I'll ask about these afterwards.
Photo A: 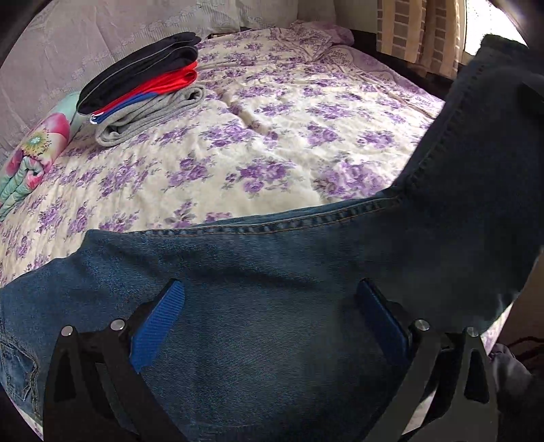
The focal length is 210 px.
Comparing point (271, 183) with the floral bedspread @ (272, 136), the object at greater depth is the floral bedspread @ (272, 136).
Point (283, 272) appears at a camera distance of 11.2 cm.
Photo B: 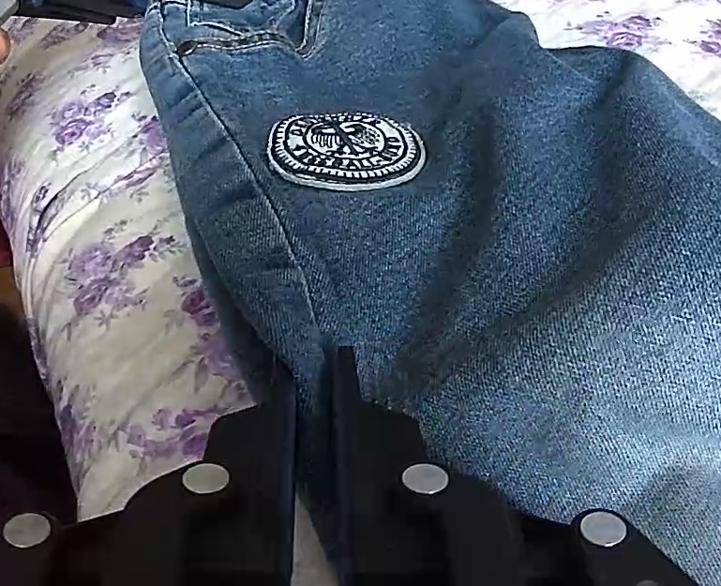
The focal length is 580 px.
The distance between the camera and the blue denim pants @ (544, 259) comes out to 14.6 cm.
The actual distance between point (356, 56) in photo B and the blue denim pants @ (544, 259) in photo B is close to 13.6 cm.
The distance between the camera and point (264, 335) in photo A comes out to 9.3 cm.
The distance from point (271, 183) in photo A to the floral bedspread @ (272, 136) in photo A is 9.1 cm.
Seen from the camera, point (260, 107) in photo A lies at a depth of 29.8 cm.
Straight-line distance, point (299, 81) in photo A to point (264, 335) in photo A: 47.9 cm.
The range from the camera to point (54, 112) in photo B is 30.9 cm.
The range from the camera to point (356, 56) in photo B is 23.2 cm.
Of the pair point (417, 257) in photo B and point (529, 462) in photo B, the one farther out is point (417, 257) in photo B.
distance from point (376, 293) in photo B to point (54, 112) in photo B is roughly 27.0 cm
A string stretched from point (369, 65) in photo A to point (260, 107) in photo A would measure 50.8 cm.
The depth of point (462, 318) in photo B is 14.4 cm.
